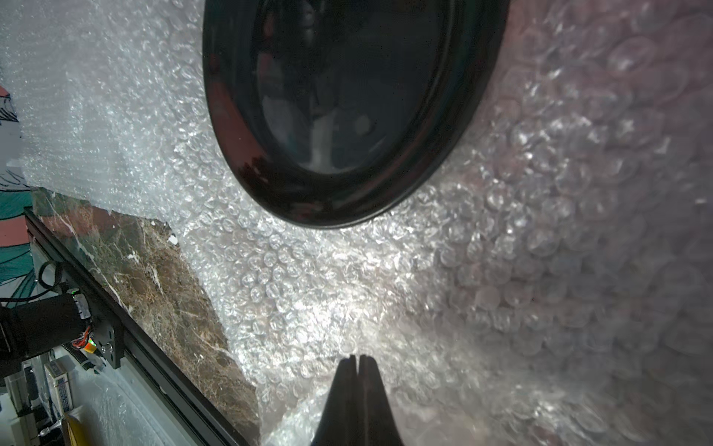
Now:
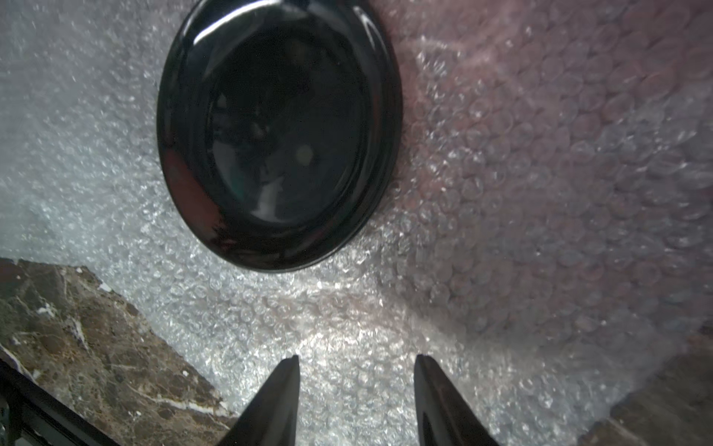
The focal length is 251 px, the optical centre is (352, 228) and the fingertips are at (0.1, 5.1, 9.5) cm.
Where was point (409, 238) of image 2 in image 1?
[465, 224]
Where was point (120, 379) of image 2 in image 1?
[187, 324]
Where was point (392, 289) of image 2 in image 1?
[429, 277]
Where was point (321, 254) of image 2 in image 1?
[354, 217]
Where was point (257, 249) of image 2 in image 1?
[288, 195]
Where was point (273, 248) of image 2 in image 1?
[303, 198]
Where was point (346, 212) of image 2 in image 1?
[385, 173]
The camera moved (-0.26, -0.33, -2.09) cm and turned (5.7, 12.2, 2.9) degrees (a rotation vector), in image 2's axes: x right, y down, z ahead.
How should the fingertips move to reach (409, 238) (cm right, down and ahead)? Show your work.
Same point in image 1: (465, 224)
Lens distortion: small
With the camera's turn undone = (465, 224) rotated by (-5.7, -12.2, -2.9) degrees = (406, 244)
Shift in y = 244 - 238 = 6 px, too small to triangulate
Depth by eye: about 13.4 cm
Right of the camera = (x - centre x) * depth / focal length = (409 - 352) * 13.4 / 251 = 3.0 cm
Down from the camera = (y - centre y) * depth / focal length = (238 - 228) * 13.4 / 251 = 0.5 cm
From the fingertips = (right, down, depth) - fingertips = (3.0, 0.5, 13.4) - (0.1, 5.1, 9.5) = (2.9, -4.6, 3.9) cm
If I closed now, would that point be between the fingertips? no
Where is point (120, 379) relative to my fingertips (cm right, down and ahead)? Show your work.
Same point in image 1: (187, 324)
Lens distortion: small
With the camera's turn undone = (187, 324) rotated by (-5.7, -12.2, -2.9) degrees = (91, 389)
Shift in x = 91 - 120 = -29 px
Pixels from centre = 91 - 352 = -261 px
Depth = (focal length * move right - pixels from centre * move ahead) / shift = (251 * (-0.26) - (-261) * (-2.09)) / (-29) = (-65.26 - 545.49) / (-29) = -610.75 / (-29) = 21.1 cm
Right of the camera: about -19.6 cm
Down from the camera: about 11.9 cm
From the fingertips = (right, down, depth) - fingertips = (-19.6, 11.9, 21.1) - (0.1, 5.1, 9.5) = (-19.7, 6.8, 11.6) cm
If I closed now, would that point be between the fingertips? no
